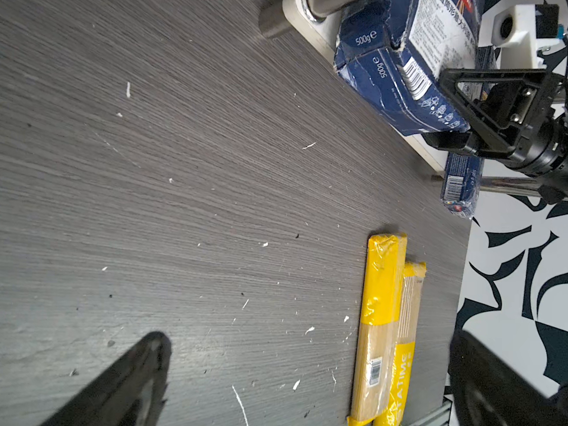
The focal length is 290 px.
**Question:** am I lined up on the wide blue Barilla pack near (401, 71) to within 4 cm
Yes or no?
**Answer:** no

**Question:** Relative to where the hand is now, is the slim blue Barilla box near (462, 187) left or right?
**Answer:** Looks like right.

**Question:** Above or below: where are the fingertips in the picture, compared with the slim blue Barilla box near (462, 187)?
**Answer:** In the picture, the fingertips are below the slim blue Barilla box near (462, 187).

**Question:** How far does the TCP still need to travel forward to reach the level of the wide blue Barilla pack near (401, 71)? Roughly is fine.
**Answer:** Close to 16 cm.

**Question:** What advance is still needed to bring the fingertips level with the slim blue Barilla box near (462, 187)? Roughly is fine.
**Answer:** Looks like 34 cm.

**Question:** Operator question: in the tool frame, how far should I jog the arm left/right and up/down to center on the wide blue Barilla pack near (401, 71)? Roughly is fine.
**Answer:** The gripper should go 7 cm right and 6 cm up.

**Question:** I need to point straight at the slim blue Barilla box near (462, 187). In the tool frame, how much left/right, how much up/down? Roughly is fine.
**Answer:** To center the slim blue Barilla box near (462, 187) on the tool axis, the gripper moves 25 cm right and 12 cm down.

